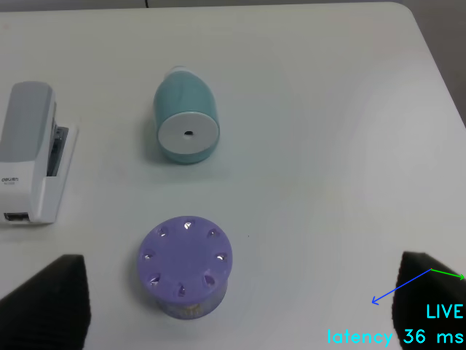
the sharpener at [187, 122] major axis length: 100 mm.
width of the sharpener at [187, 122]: 59 mm.
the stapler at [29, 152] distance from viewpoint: 409 mm.
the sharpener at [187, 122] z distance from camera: 415 mm.
